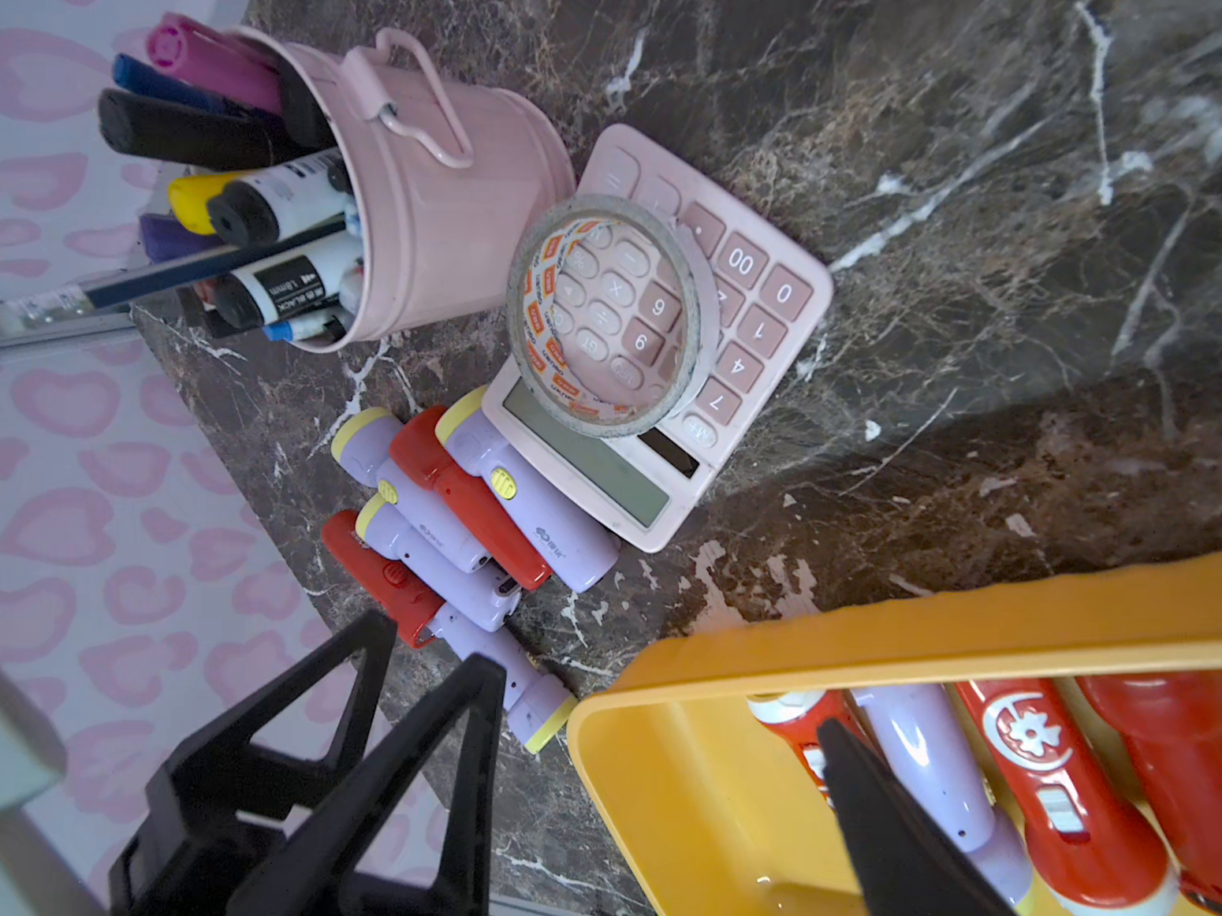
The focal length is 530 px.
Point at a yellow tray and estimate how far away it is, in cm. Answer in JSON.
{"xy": [720, 821], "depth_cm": 35.0}
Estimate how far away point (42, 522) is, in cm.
50.4
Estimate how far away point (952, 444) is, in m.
0.215
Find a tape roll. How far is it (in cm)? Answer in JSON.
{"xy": [600, 417], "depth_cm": 24.0}
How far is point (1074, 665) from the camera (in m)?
0.163
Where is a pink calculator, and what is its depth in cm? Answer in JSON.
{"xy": [636, 479], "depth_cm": 28.1}
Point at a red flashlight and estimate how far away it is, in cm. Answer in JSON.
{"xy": [1099, 854], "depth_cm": 20.6}
